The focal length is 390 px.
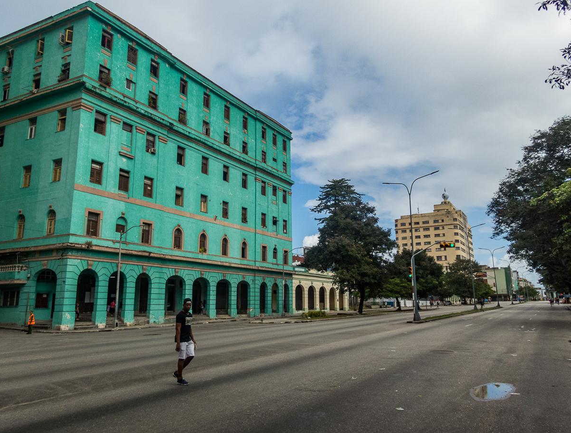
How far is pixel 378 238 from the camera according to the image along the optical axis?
50.1m

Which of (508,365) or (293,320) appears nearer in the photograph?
(508,365)

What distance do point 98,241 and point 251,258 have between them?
19.5 m

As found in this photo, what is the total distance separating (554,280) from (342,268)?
3010cm

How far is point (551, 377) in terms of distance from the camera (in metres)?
8.83

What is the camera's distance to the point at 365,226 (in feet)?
167

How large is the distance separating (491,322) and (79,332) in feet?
97.2

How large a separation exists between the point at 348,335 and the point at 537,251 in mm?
18527

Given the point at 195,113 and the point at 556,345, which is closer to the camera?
the point at 556,345

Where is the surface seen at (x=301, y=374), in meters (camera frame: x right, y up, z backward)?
(0.36, -3.68, -9.15)

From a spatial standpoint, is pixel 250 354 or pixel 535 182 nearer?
pixel 250 354

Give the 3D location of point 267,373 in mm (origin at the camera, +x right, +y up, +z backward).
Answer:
(-425, -3723, -9341)

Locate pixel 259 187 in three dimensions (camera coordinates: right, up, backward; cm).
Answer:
(-328, 353, -4872)

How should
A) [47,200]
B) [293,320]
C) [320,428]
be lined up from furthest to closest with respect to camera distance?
[293,320] > [47,200] > [320,428]

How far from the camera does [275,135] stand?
53850 mm

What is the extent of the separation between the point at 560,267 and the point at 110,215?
37.0m

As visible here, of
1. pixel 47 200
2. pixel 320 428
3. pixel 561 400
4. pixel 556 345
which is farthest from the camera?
pixel 47 200

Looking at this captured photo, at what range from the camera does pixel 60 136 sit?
3055 centimetres

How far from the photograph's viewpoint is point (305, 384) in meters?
8.12

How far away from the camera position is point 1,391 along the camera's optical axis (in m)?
7.71

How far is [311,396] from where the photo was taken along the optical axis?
714 centimetres

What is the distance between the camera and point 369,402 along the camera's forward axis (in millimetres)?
6695

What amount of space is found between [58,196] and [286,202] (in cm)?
3003
